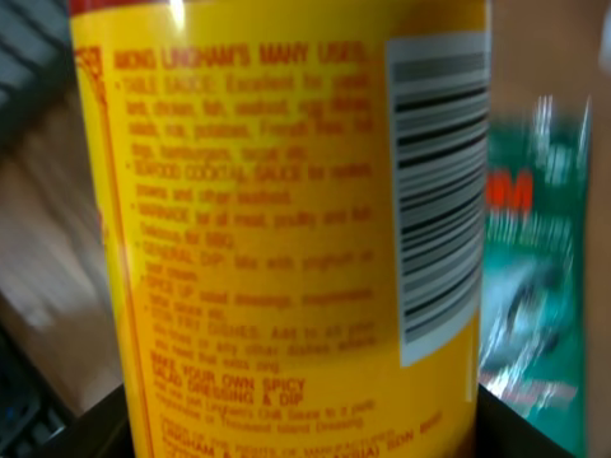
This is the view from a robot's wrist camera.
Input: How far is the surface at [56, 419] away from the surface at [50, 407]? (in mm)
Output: 12 mm.
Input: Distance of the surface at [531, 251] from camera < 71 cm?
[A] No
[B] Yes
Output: B
